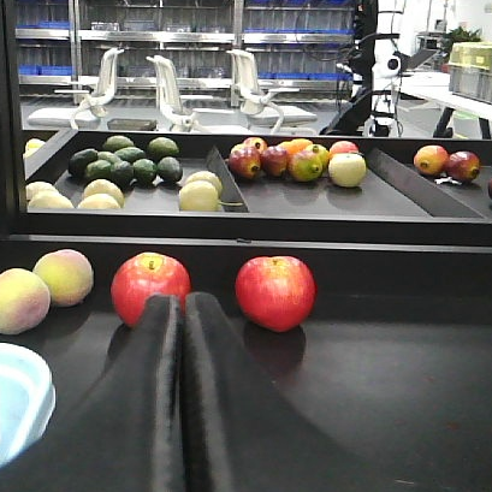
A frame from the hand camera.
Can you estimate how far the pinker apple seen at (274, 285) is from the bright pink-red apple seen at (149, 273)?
~14.8 centimeters
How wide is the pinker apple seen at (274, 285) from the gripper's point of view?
~9.5 centimeters
